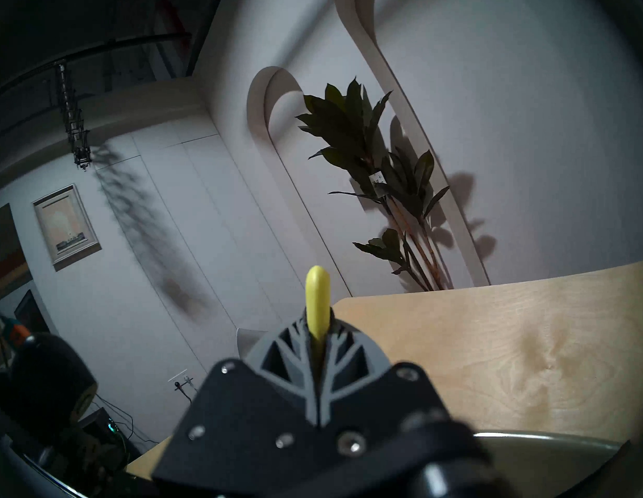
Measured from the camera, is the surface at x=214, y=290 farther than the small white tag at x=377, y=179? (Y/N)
Y
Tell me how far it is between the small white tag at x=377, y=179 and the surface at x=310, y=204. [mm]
1081 millimetres
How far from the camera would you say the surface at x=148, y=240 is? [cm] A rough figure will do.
195 centimetres
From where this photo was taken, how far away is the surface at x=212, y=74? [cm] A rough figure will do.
217 centimetres
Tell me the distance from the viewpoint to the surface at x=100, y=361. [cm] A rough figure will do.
160 centimetres
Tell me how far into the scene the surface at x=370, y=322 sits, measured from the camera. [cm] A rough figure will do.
46 centimetres
